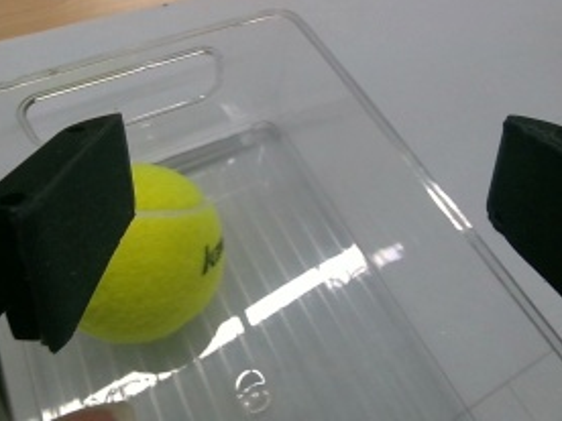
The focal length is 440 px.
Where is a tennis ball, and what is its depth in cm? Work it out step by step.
Pixel: (163, 263)
Edges: (137, 342), (191, 182)
Span in pixels = √((191 − 137)² + (342 − 182)²) = 169 px
Actual span ≈ 5.9 cm
Depth = focal length × actual span / span in pixels = 440 × 5.9 / 169 = 15.4 cm
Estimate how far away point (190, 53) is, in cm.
28.2
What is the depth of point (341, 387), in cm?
18.1
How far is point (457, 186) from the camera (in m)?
0.246
